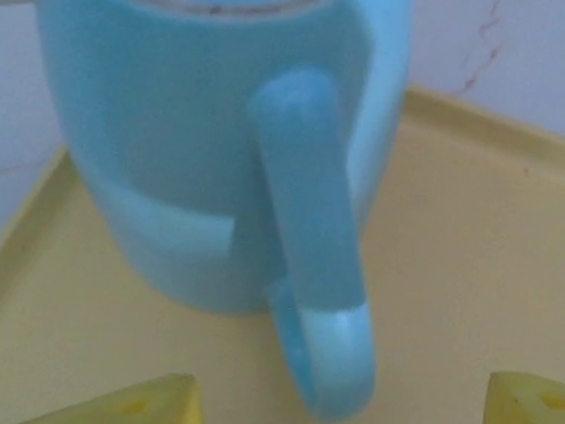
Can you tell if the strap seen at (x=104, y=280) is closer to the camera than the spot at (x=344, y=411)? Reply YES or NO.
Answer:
not in this picture
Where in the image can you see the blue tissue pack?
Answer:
no blue tissue pack visible
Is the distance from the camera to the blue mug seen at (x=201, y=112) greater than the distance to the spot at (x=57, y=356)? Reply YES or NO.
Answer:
NO
